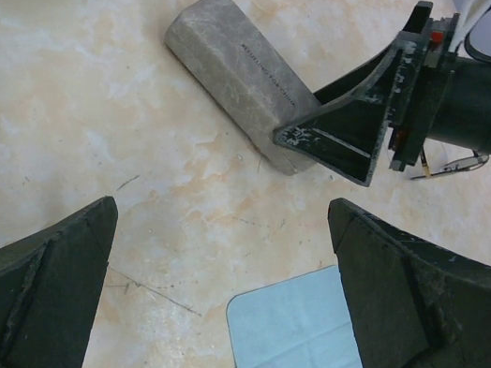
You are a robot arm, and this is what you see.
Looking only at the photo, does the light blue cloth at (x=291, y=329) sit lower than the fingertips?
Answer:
Yes.
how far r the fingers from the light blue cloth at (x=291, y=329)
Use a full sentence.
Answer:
Distance from the claw tips to the light blue cloth at (x=291, y=329) is estimated at 19.2 cm.
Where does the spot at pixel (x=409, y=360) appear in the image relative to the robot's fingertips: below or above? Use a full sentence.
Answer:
In the image, the spot at pixel (x=409, y=360) is below the robot's fingertips.
